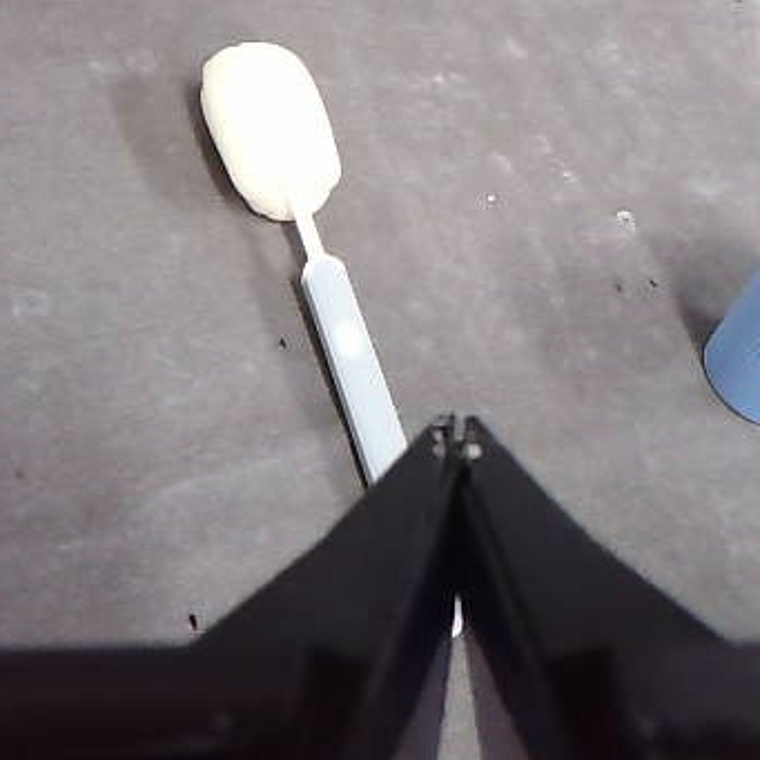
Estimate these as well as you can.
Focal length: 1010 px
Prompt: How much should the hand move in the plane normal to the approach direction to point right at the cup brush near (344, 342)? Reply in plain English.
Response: The sideways and vertical offset from the gripper's axis to the cup brush near (344, 342) is 4.6 centimeters to the left and 11.1 centimeters down.

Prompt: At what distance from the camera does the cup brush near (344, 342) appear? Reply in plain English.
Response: The estimated depth of the cup brush near (344, 342) from the camera is 41.7 centimeters.

